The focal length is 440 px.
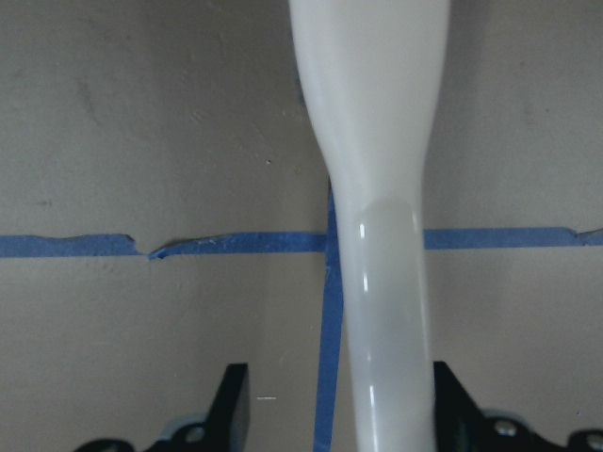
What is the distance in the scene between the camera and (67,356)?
0.200m

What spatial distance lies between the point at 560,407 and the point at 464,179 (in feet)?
0.529

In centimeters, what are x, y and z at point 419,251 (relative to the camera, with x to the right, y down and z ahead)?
(3.3, 0.8, 12.7)

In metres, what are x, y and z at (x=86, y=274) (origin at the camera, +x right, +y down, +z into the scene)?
(-0.093, 0.022, 0.182)

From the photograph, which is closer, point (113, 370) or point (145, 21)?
point (145, 21)

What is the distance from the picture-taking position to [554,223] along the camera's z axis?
0.193 m

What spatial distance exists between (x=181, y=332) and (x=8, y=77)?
121mm

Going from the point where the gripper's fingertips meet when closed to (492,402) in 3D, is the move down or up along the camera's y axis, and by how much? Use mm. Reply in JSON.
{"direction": "down", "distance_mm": 39}

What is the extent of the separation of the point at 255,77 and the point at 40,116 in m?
0.077

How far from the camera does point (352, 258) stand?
0.122 meters

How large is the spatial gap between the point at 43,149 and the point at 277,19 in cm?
9.6

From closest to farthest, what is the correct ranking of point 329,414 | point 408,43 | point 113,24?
point 408,43
point 113,24
point 329,414

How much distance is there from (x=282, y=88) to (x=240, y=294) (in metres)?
0.090

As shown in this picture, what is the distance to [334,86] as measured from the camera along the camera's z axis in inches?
4.37

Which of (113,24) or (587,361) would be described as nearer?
(113,24)

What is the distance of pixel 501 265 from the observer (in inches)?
7.87

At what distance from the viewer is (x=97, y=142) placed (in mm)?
159

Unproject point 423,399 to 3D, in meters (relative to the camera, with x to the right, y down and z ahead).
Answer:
(0.034, 0.051, 0.126)

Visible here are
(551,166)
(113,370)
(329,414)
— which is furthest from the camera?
(329,414)

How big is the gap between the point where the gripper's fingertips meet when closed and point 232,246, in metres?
0.070

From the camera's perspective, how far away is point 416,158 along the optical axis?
122mm

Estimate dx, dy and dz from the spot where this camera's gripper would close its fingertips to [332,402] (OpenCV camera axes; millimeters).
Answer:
(2, 34, 68)

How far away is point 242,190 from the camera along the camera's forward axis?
0.567ft

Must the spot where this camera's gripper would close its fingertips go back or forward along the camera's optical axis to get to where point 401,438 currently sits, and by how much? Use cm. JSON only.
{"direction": "back", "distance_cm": 3.3}

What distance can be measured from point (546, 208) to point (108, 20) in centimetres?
18.6

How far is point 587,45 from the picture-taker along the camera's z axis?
0.524 ft

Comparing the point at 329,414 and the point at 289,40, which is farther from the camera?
the point at 329,414
